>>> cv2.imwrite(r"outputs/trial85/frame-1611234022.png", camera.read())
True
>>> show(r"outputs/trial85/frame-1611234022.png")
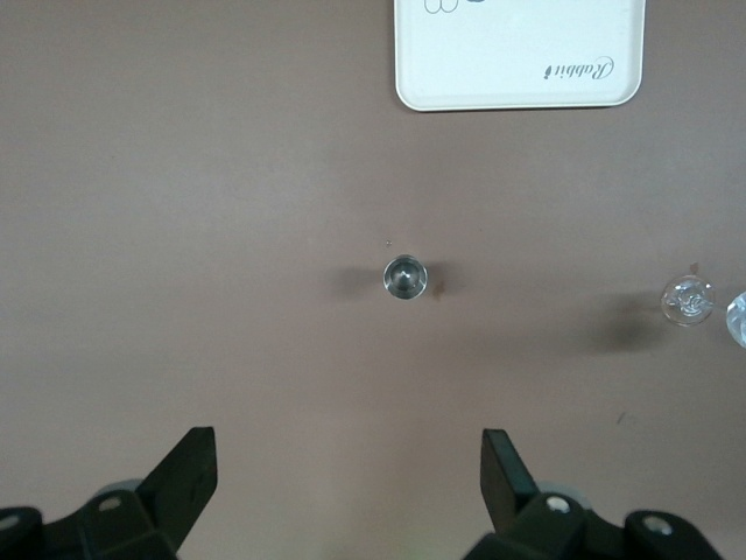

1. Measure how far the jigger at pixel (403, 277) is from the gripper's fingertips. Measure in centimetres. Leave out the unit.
41.3
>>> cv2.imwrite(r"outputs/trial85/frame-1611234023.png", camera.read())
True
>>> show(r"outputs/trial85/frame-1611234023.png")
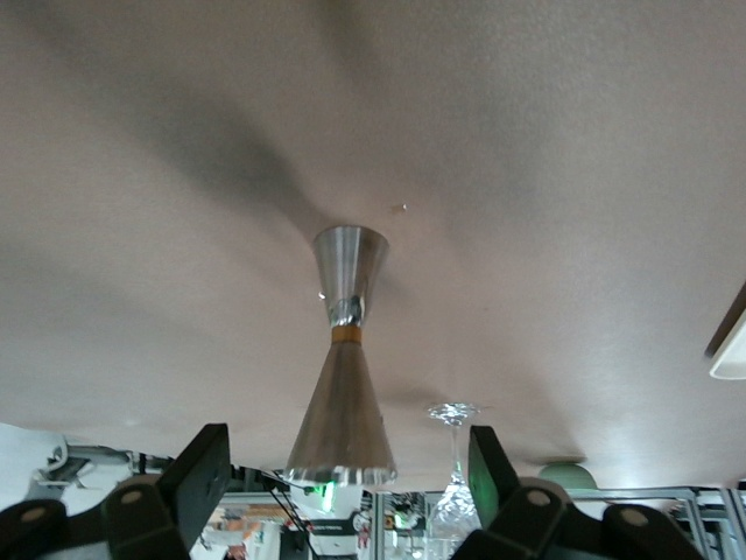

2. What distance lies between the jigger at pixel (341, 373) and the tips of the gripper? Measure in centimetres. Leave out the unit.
4.2
